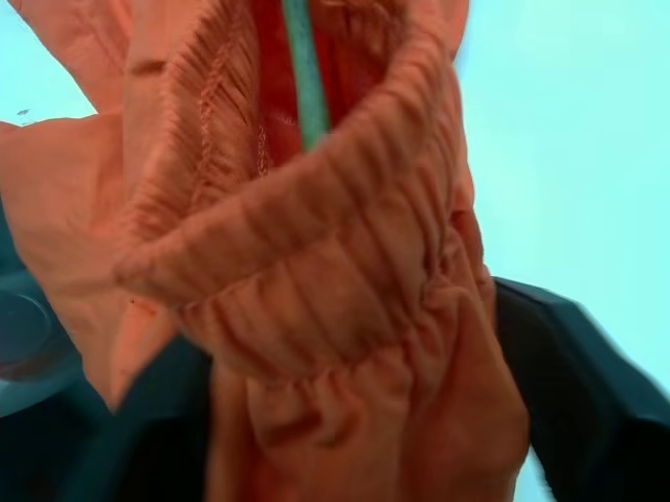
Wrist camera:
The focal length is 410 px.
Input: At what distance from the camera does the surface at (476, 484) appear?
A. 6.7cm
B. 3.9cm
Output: A.
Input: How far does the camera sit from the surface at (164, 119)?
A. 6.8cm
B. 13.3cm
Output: A.
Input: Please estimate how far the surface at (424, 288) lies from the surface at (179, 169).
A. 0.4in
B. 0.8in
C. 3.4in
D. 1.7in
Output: D.
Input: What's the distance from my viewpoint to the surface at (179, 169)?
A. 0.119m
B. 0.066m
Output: B.
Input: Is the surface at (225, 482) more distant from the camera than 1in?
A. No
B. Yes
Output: B.
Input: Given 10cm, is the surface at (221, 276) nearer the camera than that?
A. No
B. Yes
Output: B.
